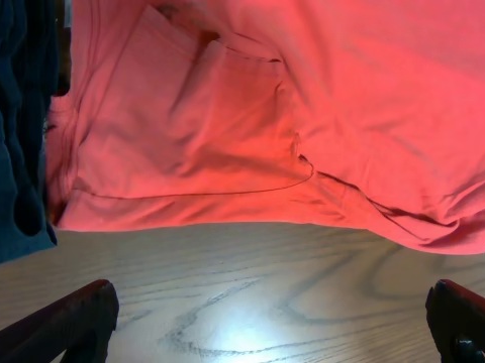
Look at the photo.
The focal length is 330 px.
> Estimate the straight-line distance from the gripper tips to the shirt near (x=332, y=111).
296mm.
